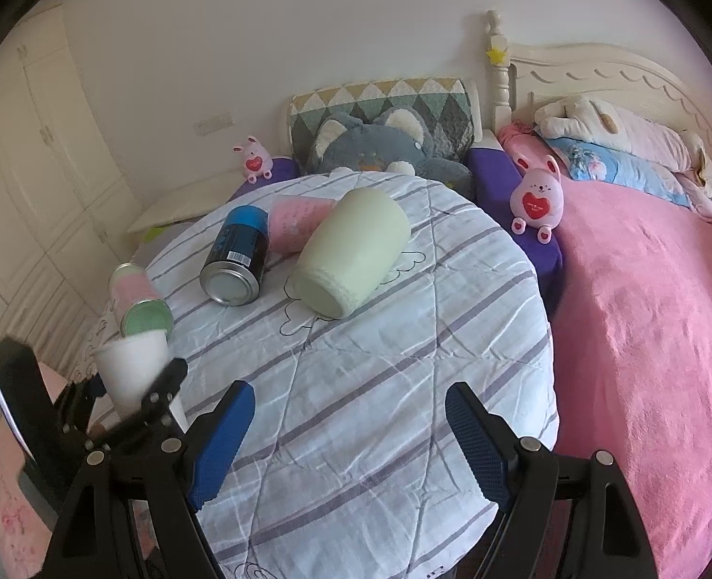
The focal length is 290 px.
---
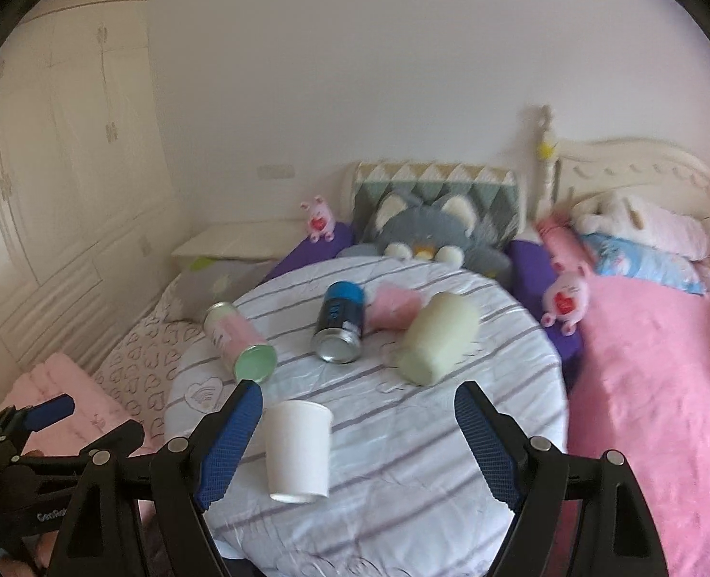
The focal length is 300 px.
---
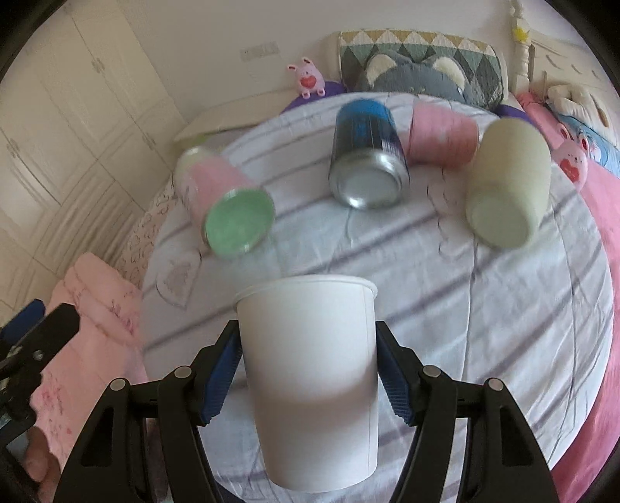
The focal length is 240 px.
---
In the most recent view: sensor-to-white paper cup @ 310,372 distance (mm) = 77
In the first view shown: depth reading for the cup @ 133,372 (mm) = 150
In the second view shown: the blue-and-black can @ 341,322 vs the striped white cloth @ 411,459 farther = blue-and-black can
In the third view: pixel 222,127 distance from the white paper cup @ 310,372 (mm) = 1299
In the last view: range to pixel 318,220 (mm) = 201
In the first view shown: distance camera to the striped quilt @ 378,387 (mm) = 199
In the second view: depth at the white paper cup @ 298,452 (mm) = 222
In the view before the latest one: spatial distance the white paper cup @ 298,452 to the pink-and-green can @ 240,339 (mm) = 171
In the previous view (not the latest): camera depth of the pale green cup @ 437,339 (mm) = 315
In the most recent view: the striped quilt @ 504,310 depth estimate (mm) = 119
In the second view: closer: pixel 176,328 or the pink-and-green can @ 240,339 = pink-and-green can @ 240,339
